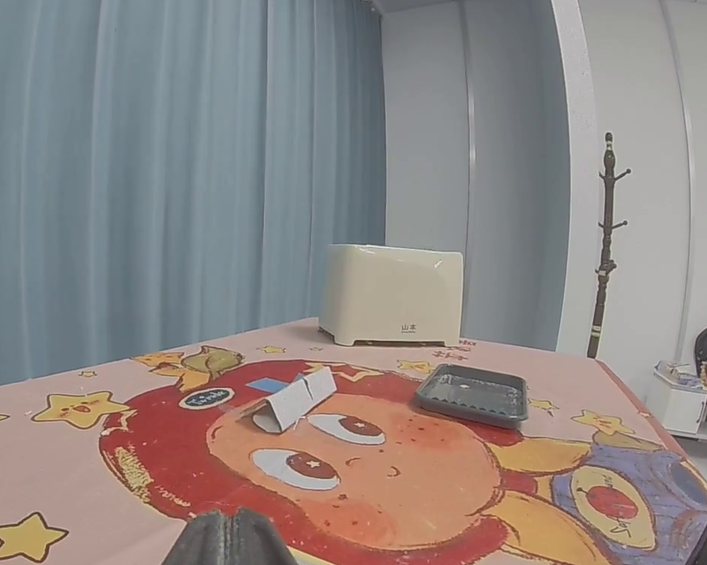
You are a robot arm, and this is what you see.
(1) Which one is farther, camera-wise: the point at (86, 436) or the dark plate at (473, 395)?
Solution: The dark plate at (473, 395), by depth.
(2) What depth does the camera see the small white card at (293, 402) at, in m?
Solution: Roughly 0.302 metres.
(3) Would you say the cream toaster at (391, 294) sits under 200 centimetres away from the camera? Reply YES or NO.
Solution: YES.
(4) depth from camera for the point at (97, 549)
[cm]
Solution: 12.0 centimetres.
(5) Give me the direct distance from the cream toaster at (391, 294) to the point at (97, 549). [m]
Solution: That's roughly 0.566 metres.
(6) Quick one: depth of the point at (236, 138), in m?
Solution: Somewhere near 1.257 metres.
